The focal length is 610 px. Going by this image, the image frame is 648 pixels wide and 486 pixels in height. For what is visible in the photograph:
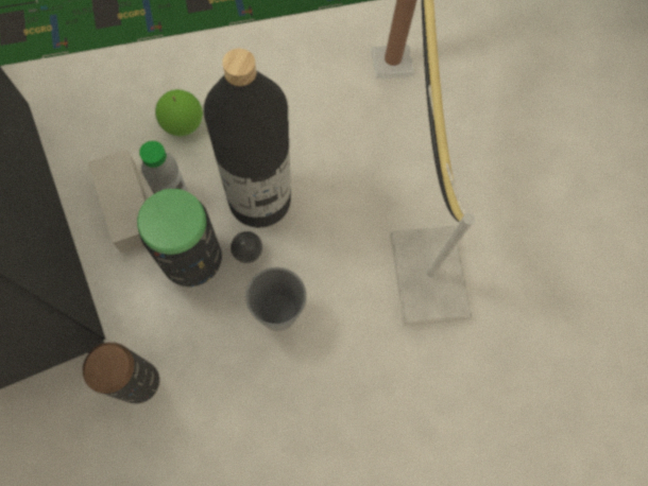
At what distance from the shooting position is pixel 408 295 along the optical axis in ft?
2.591

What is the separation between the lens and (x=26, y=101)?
867 millimetres

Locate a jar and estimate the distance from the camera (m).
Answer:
(180,237), 0.668 m

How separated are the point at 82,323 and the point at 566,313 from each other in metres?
0.607

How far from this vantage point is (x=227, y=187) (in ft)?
2.408

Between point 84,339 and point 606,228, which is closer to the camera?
point 84,339

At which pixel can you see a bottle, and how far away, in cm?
(159, 168), 73.0 cm

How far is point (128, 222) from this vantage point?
782mm

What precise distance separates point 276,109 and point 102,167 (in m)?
0.321

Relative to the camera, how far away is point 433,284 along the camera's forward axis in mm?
796

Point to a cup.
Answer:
(276, 297)

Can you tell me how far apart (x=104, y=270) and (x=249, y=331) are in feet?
0.689

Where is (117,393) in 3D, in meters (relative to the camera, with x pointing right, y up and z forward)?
(-0.216, -0.157, 0.635)

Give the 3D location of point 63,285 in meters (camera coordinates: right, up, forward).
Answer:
(-0.289, -0.048, 0.670)

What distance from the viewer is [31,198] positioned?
683 millimetres

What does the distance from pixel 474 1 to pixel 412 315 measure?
538mm

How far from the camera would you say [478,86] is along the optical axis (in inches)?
36.21

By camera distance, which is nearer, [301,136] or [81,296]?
[81,296]

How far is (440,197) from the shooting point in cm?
85.5
